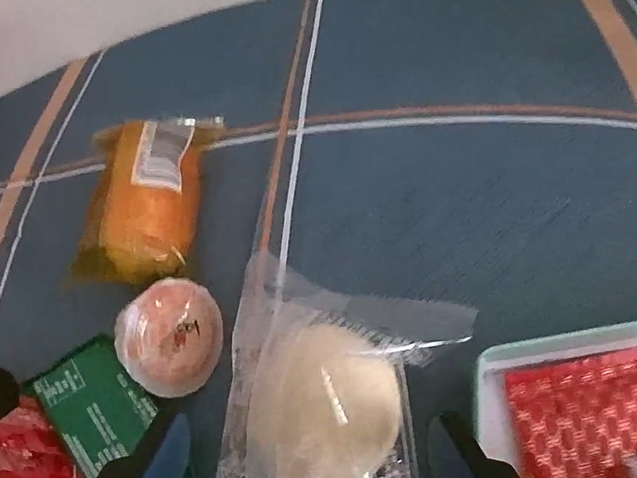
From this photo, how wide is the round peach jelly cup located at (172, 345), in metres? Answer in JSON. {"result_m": 0.048}
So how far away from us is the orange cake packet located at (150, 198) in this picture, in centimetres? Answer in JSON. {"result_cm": 19.3}
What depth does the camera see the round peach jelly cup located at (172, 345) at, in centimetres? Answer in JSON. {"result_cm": 18.3}
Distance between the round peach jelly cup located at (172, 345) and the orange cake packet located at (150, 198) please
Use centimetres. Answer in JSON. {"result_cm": 6.7}
